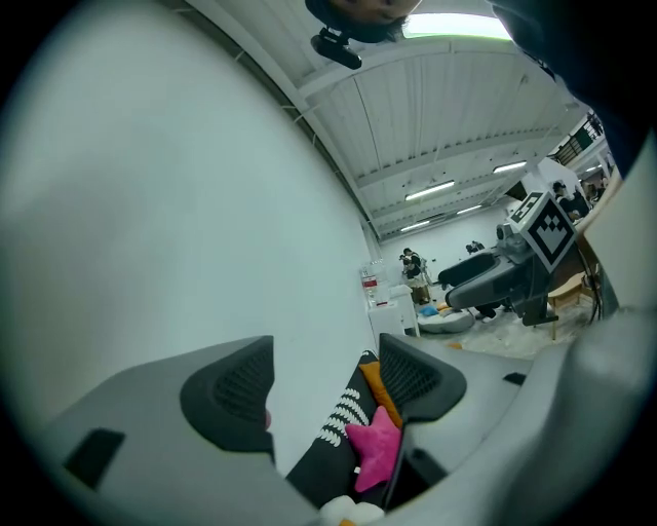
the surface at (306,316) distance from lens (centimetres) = 62.5
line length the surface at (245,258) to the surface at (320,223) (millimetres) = 737
